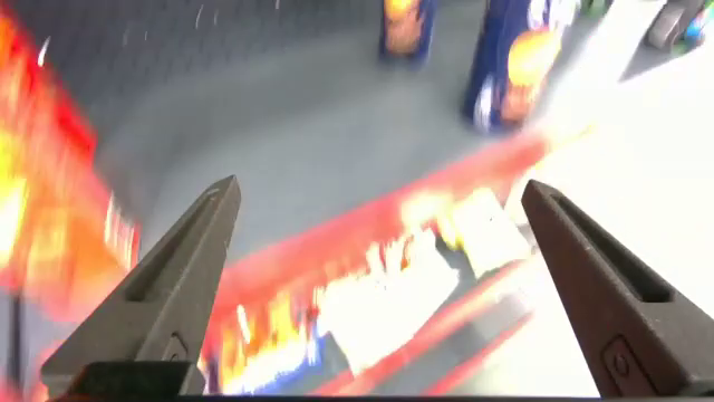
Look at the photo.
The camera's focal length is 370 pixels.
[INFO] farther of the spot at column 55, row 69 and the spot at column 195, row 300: the spot at column 55, row 69
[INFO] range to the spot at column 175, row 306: 7.9 cm
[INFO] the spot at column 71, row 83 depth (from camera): 38.1 cm
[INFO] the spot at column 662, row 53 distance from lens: 46.9 cm
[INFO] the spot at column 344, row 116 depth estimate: 35.8 cm
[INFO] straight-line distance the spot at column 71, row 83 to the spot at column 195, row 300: 42.6 cm
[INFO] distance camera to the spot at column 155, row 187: 29.7 cm
